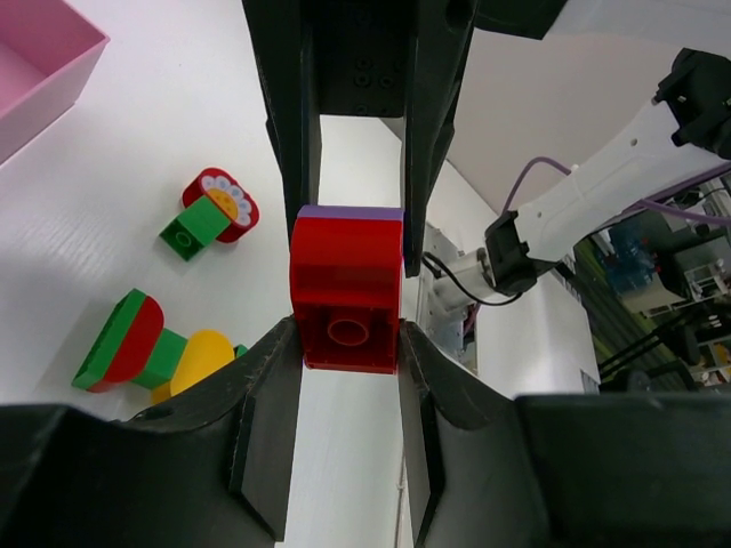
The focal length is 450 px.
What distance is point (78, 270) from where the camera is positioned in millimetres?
306

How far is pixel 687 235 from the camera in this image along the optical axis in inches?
169.29

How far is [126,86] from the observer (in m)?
0.392

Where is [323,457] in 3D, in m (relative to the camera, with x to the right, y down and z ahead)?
(-0.041, 0.161, 0.393)

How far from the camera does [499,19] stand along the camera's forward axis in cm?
22.4

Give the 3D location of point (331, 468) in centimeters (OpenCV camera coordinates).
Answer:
(-3.4, 17.2, 39.4)

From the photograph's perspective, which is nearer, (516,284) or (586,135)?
(516,284)

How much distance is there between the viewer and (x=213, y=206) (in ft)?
1.218

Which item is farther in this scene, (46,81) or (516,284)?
(516,284)

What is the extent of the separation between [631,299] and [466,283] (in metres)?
4.806

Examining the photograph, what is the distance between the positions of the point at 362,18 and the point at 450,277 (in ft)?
1.500

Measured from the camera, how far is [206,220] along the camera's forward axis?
1.184ft

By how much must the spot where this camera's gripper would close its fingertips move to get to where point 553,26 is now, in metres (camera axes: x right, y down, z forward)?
(0.107, -0.154, 0.093)

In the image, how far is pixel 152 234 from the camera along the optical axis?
14.06 inches

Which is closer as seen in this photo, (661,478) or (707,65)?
(661,478)

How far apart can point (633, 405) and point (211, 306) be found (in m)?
0.370

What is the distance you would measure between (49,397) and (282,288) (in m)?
0.208

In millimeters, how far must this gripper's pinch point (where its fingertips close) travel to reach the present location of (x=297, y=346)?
21

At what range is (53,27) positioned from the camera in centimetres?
31.0

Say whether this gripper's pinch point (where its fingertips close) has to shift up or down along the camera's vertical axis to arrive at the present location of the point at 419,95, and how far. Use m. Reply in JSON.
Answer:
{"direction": "up", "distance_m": 0.075}

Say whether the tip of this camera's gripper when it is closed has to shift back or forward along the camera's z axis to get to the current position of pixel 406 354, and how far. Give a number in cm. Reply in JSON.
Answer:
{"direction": "back", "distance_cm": 3.7}

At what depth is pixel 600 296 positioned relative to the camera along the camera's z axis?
416.8 centimetres

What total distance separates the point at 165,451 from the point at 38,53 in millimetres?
398

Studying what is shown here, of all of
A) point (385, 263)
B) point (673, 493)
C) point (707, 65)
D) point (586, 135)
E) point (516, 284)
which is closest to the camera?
point (673, 493)

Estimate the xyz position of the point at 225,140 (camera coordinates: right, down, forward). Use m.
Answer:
(-0.147, -0.136, 0.454)

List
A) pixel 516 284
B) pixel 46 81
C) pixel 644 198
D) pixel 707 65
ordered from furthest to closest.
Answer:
pixel 516 284 > pixel 644 198 > pixel 707 65 > pixel 46 81

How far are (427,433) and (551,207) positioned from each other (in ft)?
1.519
